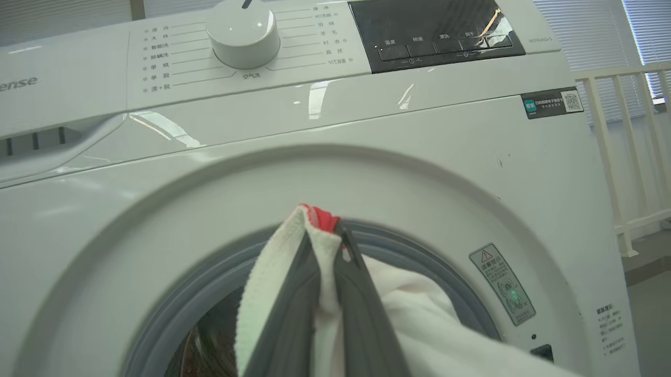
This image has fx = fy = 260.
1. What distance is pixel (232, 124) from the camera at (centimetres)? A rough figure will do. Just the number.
18
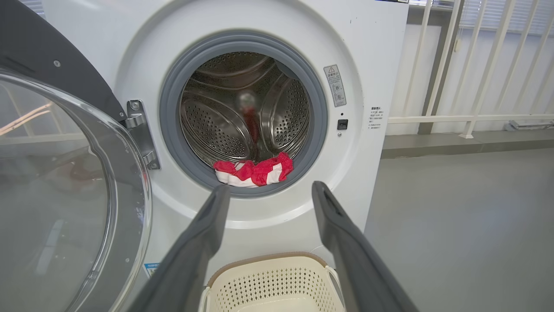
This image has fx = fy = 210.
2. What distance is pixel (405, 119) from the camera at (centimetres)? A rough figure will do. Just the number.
128
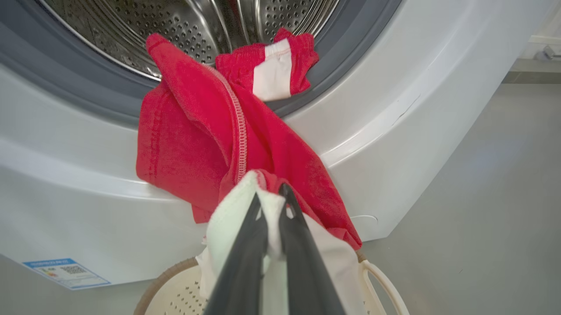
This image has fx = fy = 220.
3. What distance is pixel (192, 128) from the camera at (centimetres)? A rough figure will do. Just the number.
18
